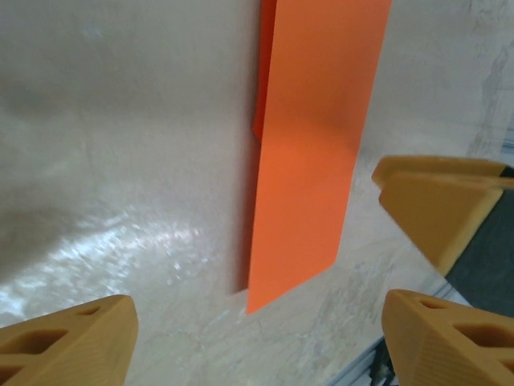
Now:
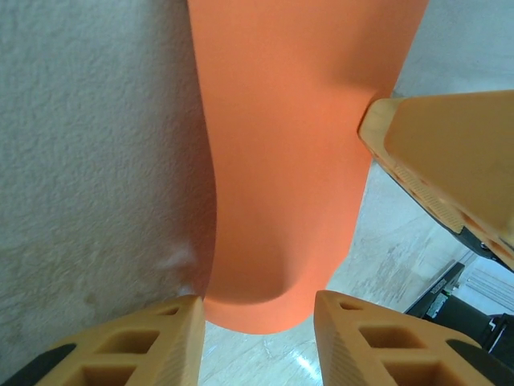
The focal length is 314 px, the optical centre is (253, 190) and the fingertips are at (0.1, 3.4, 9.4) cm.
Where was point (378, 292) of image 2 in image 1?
[351, 305]
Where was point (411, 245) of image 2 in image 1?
[376, 267]
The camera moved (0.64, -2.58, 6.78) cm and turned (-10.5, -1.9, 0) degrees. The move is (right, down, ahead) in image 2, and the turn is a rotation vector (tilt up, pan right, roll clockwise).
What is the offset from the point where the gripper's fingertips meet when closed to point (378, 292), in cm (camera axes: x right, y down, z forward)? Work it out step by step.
Same point in image 1: (351, 305)
Lens distortion: small
Corrected for the turn = (351, 305) rotated by (10.5, 1.9, 0) degrees = (358, 244)
Shift in y = 244 - 292 = -48 px
Pixels from centre = 244 - 190 = 54 px
Depth = (focal length * move down - pixels from centre * move ahead) / shift = (314 * (-2.58) - 54 * 6.78) / (-48) = (-810.12 - 366.12) / (-48) = -1176.24 / (-48) = 24.5 cm
Right of the camera = (x - centre x) * depth / focal length = (378 - 253) * 24.5 / 314 = 9.8 cm
Down from the camera = (y - centre y) * depth / focal length = (292 - 190) * 24.5 / 314 = 8.0 cm
Offset = (right, down, depth) - fingertips = (9.8, 8.0, 24.5) - (0.1, 3.4, 9.4) = (9.7, 4.6, 15.1) cm
Between the fingers? no
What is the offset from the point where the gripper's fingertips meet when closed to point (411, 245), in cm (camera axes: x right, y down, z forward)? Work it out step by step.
Same point in image 1: (376, 267)
Lens distortion: small
Corrected for the turn = (376, 267) rotated by (10.5, 1.9, 0) degrees = (385, 209)
Shift in y = 209 - 245 = -36 px
Pixels from centre = 209 - 190 = 19 px
Depth = (focal length * move down - pixels from centre * move ahead) / shift = (314 * (-2.58) - 19 * 6.78) / (-36) = (-810.12 - 128.82) / (-36) = -938.94 / (-36) = 26.1 cm
Right of the camera = (x - centre x) * depth / focal length = (411 - 253) * 26.1 / 314 = 13.1 cm
Down from the camera = (y - centre y) * depth / focal length = (245 - 190) * 26.1 / 314 = 4.6 cm
Offset = (right, down, depth) - fingertips = (13.1, 4.6, 26.1) - (0.1, 3.4, 9.4) = (13.0, 1.2, 16.7) cm
Between the fingers? no
